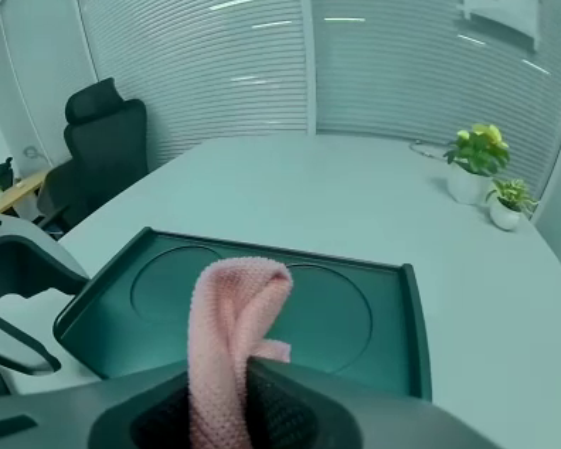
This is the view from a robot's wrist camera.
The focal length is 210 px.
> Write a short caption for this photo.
Gripper holding a pink cloth over a tray
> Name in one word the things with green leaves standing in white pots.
Plants
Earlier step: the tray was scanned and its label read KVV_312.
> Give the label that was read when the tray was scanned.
KVV_312
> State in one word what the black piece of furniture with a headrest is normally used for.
Sitting
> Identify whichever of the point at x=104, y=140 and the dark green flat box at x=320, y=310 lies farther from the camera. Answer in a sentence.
Of the two, the point at x=104, y=140 and the dark green flat box at x=320, y=310, the farther is the point at x=104, y=140.
